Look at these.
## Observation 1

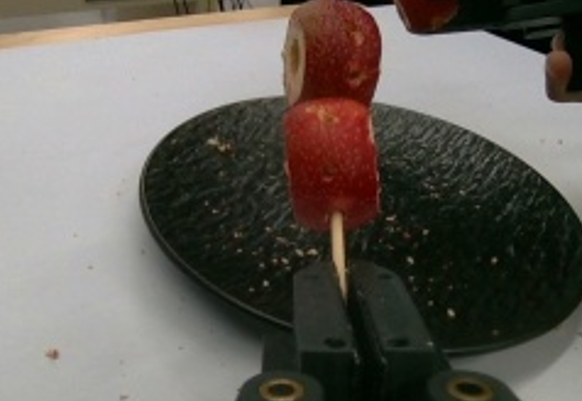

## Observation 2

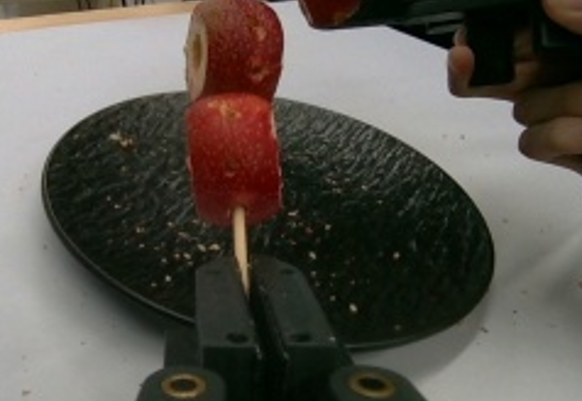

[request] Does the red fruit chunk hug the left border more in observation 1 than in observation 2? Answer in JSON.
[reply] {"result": "no"}
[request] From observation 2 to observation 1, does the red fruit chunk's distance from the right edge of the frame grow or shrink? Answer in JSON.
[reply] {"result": "shrink"}
